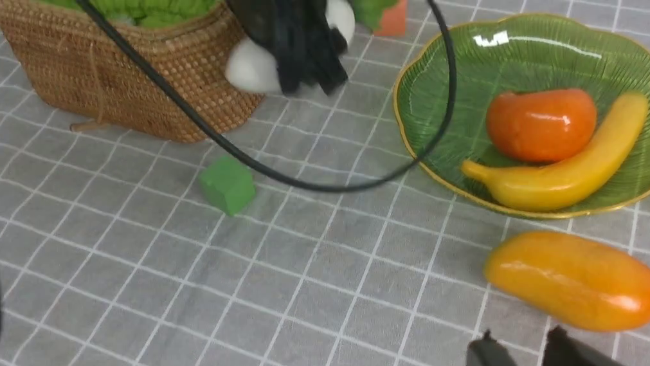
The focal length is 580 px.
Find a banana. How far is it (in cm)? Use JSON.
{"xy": [542, 188], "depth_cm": 47.6}
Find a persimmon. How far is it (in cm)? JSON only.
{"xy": [540, 121], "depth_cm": 47.8}
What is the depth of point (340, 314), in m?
0.474
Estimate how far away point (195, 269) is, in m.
0.513
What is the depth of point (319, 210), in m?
0.535
